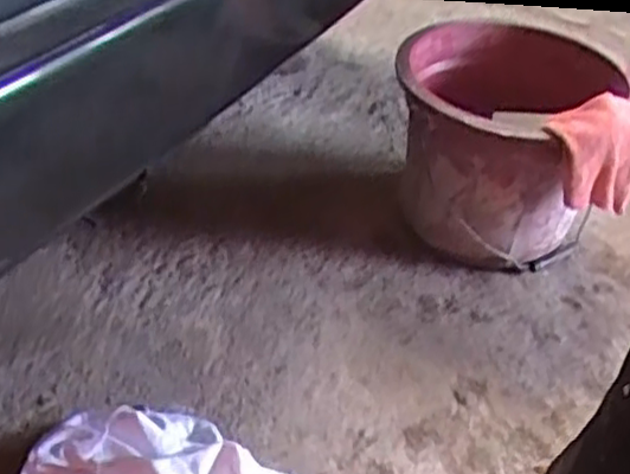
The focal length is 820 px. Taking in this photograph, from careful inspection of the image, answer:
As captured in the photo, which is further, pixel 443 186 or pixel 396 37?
pixel 396 37

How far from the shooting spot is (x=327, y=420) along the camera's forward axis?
2.677 feet

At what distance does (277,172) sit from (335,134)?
0.17 meters

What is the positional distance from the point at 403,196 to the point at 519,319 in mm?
277

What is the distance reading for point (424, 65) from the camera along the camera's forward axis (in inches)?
38.10

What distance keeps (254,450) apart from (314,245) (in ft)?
1.04

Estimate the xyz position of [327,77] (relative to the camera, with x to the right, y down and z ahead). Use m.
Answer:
(0.019, -0.250, 1.294)

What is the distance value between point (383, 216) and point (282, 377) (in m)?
0.34

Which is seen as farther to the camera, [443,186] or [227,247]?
[227,247]

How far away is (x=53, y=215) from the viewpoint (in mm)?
559

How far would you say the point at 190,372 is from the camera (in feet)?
2.82

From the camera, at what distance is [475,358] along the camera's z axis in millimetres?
897

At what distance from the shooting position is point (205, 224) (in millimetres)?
1024

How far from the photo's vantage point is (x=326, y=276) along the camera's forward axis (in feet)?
3.17

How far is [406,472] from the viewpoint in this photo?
78.6cm

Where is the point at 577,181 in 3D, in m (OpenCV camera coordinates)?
(0.265, -0.056, 0.834)

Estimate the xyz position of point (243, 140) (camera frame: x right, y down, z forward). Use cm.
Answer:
(-10.7, -14.4, 122.4)

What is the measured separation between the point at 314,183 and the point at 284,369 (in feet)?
1.08

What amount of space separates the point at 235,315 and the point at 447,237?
0.26 meters

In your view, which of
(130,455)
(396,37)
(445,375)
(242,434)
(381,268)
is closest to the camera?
(130,455)

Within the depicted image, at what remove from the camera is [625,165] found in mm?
842

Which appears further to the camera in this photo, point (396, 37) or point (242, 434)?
point (396, 37)

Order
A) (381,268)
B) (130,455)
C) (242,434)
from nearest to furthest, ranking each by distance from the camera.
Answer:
(130,455)
(242,434)
(381,268)
